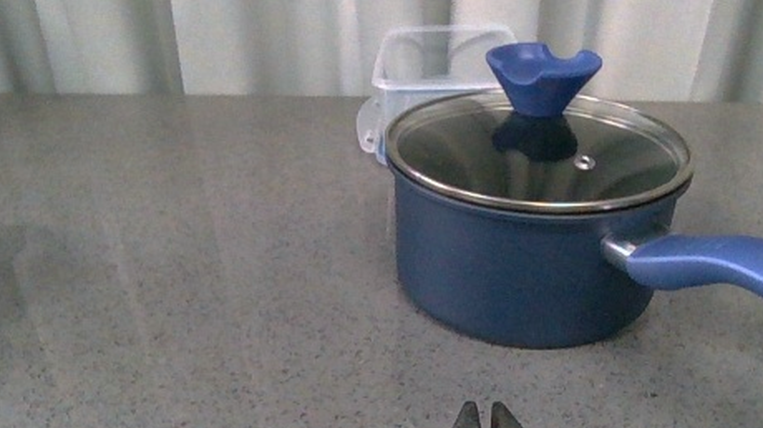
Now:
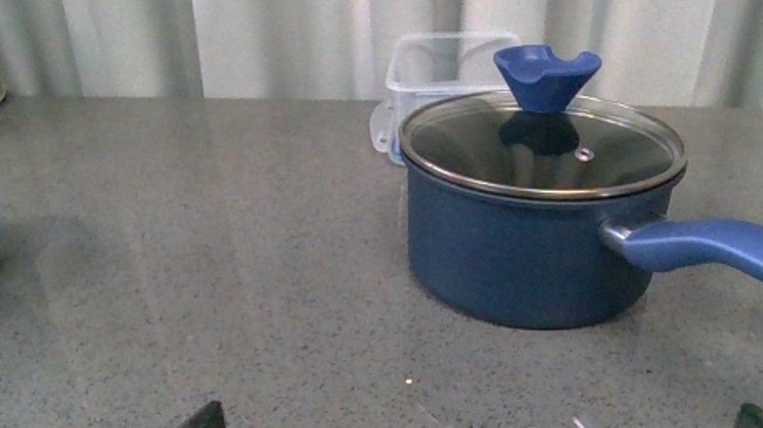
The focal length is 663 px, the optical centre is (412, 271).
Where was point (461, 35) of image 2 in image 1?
[452, 28]
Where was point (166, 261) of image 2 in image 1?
[139, 274]
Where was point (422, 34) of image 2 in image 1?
[410, 27]
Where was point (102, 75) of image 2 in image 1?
[77, 71]
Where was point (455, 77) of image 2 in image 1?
[445, 71]
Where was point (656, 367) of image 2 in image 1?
[661, 390]
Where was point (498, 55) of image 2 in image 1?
[491, 54]
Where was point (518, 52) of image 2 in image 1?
[512, 51]
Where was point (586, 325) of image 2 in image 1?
[586, 344]
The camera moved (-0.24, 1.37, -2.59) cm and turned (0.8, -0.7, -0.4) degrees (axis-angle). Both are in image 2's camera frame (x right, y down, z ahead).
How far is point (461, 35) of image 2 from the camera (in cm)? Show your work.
Same point in image 1: (452, 28)
Lens distortion: small
With the camera's turn undone = (452, 28) rotated by (-0.8, 0.7, 0.4) degrees = (462, 39)
Disparity in y = 39 - 35 = 4 px, too small to triangulate
Depth by eye ~ 74.7 cm
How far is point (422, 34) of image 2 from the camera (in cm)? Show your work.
Same point in image 1: (410, 27)
Lens distortion: small
With the camera's turn undone = (410, 27) rotated by (-0.8, 0.7, 0.4) degrees = (420, 37)
Disparity in y = 37 - 34 = 3 px, too small to triangulate
Depth by eye ~ 74.8 cm
